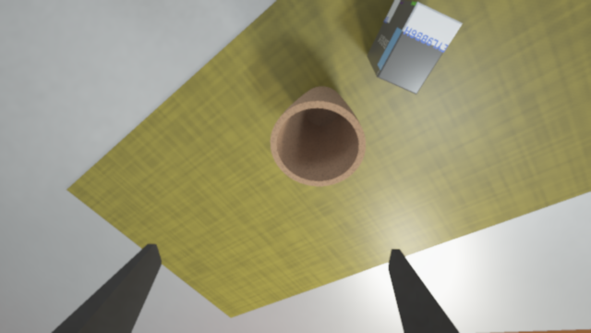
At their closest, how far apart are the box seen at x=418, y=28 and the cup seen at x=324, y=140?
24 millimetres

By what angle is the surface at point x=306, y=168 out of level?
83 deg

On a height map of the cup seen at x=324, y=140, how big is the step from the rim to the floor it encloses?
71 millimetres

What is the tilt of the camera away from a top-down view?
32 deg

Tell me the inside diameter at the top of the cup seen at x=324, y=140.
53 millimetres

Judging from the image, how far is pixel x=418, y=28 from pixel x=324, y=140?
108 millimetres

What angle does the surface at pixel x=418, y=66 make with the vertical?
90 deg

